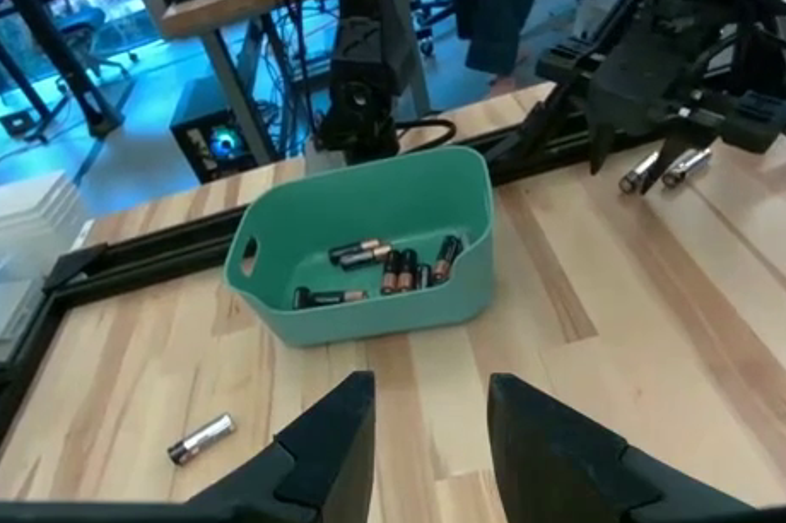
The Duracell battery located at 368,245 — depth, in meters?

Depth: 0.501 m.

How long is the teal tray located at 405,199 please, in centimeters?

Probably 21.5 cm.

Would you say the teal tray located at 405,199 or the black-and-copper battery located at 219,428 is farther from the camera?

The teal tray is further.

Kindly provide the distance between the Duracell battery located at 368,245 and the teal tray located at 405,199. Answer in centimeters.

~5.3 cm

